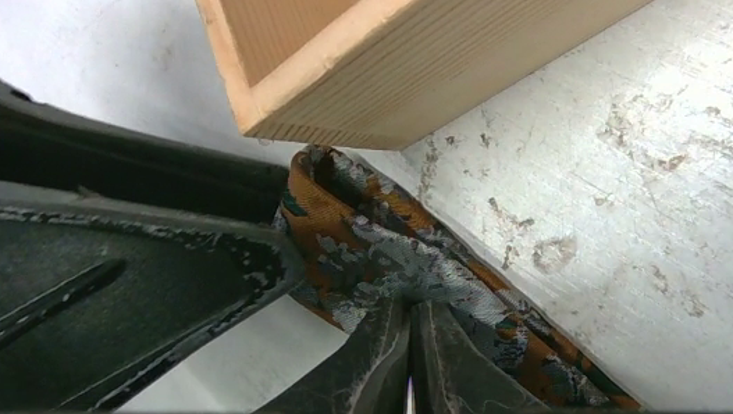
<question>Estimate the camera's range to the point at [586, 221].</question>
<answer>~13.0 centimetres</answer>
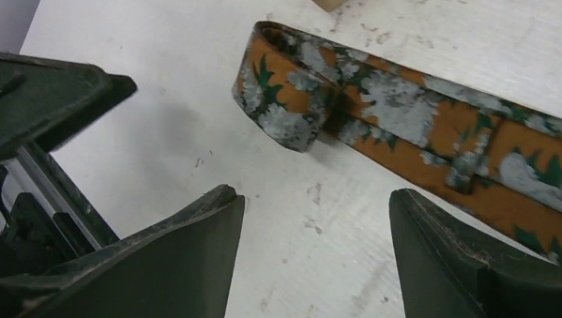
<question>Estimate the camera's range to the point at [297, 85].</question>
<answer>~23.1 centimetres</answer>
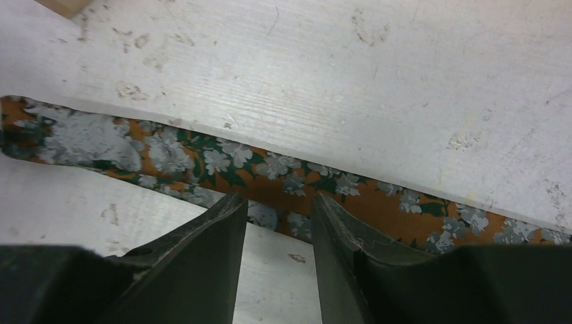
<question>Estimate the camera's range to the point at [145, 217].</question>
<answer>~18.6 centimetres</answer>
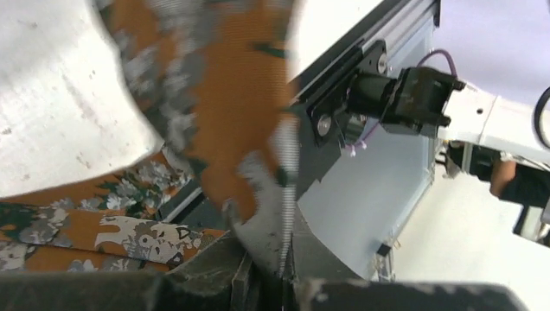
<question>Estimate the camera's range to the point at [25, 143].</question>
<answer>~25.8 centimetres</answer>
